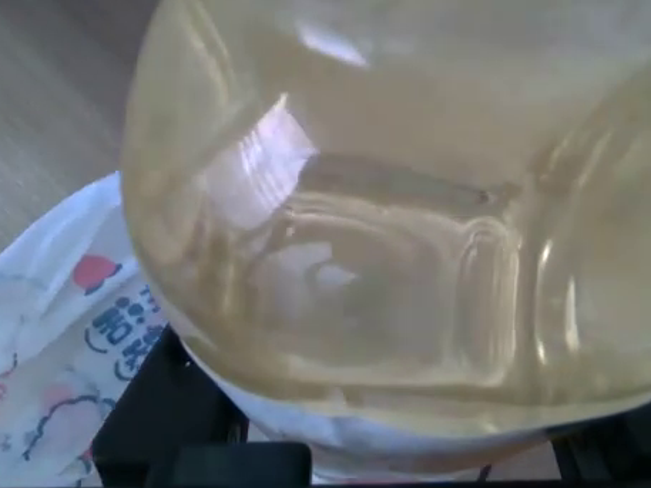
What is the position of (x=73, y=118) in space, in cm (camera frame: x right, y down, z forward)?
(-20.8, -10.4, 38.8)

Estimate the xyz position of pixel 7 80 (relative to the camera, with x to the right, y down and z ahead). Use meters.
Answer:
(-0.262, -0.135, 0.388)

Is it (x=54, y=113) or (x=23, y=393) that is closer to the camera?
(x=23, y=393)

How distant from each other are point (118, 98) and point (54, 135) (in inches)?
2.60

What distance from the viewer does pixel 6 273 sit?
0.960 ft

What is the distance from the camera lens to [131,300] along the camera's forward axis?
1.060 ft

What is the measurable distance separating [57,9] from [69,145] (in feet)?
0.565

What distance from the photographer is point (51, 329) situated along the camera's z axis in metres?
0.297

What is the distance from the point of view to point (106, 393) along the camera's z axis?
0.968ft

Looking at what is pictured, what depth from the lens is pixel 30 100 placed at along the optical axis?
1.265ft

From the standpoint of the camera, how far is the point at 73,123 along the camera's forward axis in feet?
1.267

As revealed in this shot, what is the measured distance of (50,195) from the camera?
0.347m

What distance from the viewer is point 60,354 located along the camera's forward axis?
29.4 centimetres

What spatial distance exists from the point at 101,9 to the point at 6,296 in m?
0.321

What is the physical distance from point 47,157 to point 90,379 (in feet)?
0.587

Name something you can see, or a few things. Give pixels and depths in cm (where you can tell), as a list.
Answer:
- bottle [459, 202]
- bag [16, 373]: 27.7 cm

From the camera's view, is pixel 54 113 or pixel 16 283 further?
pixel 54 113
